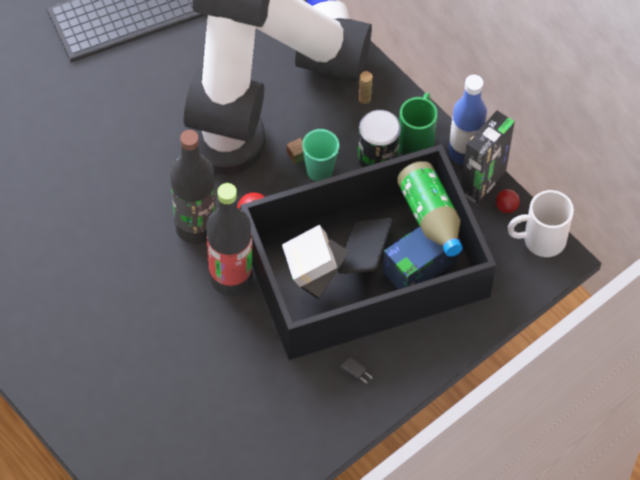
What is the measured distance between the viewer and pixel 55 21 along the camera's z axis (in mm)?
4089

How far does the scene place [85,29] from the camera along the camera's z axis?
407.7 centimetres

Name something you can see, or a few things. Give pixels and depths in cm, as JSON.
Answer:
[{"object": "mug", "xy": [546, 223], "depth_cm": 389.8}]

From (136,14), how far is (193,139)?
55.3 centimetres

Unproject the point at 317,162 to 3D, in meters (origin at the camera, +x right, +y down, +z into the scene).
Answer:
(-0.004, -0.139, 3.863)

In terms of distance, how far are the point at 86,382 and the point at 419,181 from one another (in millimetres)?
679

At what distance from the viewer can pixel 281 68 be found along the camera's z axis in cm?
406.0

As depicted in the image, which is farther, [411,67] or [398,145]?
[411,67]

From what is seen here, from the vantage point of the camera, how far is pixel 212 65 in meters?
3.769

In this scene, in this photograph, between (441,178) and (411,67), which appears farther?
(411,67)

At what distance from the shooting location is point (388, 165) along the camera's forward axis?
3818 mm

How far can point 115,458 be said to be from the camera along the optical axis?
366.5cm

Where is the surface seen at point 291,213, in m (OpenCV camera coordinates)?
(-0.051, -0.047, 3.845)

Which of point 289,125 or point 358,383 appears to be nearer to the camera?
point 358,383

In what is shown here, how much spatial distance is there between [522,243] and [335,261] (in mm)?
369

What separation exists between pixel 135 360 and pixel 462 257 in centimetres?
61.4

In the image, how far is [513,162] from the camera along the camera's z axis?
4601 mm

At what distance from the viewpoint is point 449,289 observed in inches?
147.29
